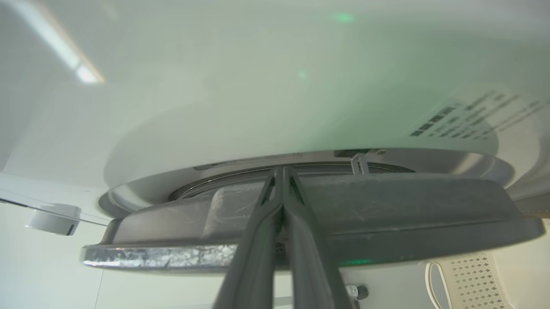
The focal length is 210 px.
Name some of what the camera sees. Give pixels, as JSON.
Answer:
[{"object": "door", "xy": [386, 214]}]

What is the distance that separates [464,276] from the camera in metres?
0.427

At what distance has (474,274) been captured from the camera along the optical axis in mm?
425
